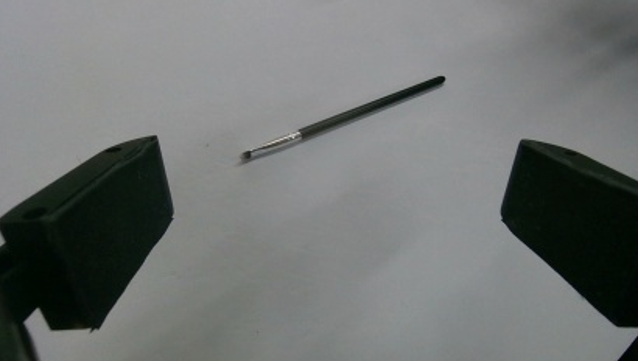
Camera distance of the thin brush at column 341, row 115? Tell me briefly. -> 20.3 centimetres from the camera.
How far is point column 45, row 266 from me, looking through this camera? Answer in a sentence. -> Its depth is about 5.5 centimetres.
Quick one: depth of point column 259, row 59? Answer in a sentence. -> Its depth is about 22.0 centimetres.
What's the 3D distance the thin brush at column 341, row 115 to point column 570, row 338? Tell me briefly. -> Roughly 16.1 centimetres in a straight line.
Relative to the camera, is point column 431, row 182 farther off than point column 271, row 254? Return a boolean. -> True
